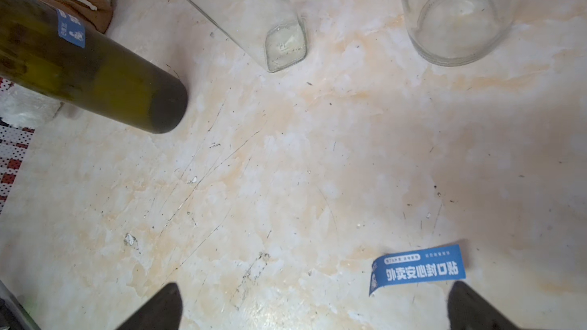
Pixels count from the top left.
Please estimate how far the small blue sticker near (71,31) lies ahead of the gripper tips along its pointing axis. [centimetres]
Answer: 20.9 centimetres ahead.
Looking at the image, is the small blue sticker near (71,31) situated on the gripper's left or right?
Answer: left
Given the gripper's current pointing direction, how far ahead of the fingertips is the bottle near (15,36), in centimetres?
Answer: About 17.0 centimetres.
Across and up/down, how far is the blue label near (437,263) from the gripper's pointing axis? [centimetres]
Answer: It's 9.1 centimetres to the right and 6.7 centimetres down.
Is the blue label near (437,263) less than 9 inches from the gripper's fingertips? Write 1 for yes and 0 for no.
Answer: 1
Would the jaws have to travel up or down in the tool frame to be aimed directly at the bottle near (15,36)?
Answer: For pointing at the bottle near (15,36), the required vertical shift in the gripper's own frame is up.
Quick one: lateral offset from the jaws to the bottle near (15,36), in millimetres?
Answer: I'd say 241 millimetres to the left.
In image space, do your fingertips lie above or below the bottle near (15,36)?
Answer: The fingertips appear below the bottle near (15,36) in the picture.
